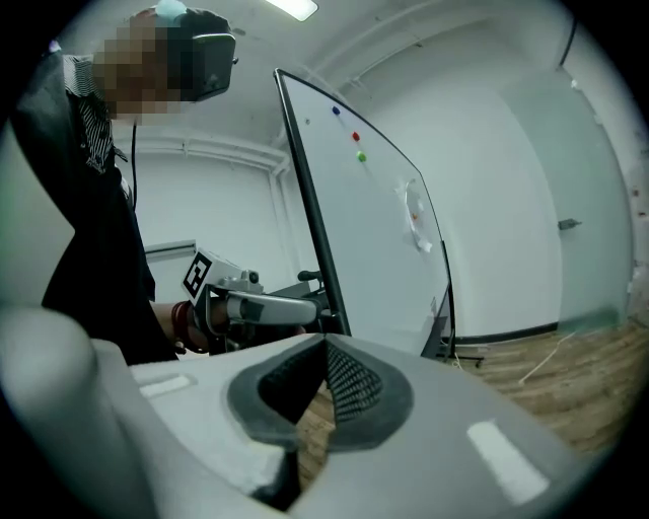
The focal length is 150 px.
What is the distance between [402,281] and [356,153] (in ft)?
0.887

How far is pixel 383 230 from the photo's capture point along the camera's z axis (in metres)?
0.271

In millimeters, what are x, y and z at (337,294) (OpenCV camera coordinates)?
(12, 40, 171)

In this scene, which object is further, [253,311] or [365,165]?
[365,165]

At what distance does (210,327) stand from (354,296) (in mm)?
188

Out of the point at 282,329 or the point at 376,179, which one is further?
the point at 376,179

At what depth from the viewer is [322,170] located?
191mm

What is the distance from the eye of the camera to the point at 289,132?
0.166m

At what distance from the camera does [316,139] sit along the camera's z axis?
0.196 meters

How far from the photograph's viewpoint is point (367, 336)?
0.633 ft

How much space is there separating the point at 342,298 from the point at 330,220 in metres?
0.095

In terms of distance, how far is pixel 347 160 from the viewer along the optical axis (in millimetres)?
236

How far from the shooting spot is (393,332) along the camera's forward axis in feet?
0.781

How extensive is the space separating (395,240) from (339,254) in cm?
17.6

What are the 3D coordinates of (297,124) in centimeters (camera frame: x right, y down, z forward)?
(-4.1, -19.4, 17.5)

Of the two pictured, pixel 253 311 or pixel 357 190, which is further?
pixel 357 190

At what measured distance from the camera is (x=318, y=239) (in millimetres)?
170

